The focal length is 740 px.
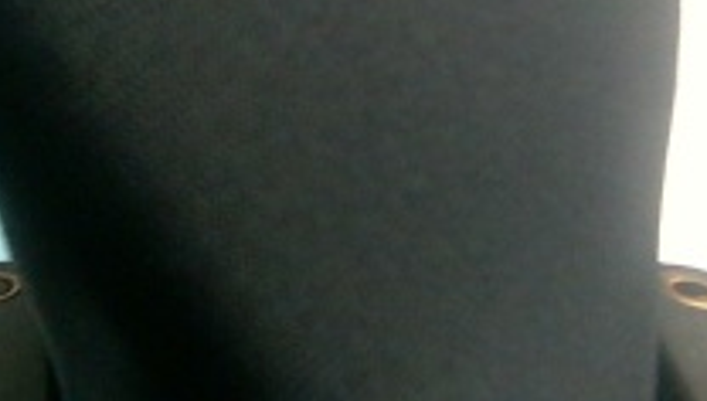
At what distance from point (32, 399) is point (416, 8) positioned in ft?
0.15

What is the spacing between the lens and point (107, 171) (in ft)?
0.14

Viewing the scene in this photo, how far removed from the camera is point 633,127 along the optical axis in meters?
0.06

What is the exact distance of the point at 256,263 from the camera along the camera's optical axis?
4.5cm

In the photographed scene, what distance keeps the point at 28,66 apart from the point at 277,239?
18 millimetres

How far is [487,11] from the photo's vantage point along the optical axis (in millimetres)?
49

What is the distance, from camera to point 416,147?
48 mm

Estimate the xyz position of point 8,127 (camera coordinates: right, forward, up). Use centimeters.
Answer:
(-2.0, 4.0, 0.4)

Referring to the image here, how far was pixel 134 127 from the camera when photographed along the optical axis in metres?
0.04

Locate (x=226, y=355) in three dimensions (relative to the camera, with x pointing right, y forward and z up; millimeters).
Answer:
(-8, 47, -10)

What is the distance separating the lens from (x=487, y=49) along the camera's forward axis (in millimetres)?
49

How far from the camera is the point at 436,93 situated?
0.05 m

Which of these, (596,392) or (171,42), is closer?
(171,42)

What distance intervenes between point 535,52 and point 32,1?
32 millimetres

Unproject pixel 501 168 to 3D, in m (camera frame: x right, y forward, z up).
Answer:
(0.010, 0.052, 0.002)

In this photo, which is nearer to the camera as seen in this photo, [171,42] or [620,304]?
[171,42]

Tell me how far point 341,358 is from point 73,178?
21 mm

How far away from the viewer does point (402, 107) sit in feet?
0.15

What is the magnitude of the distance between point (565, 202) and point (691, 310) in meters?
0.03
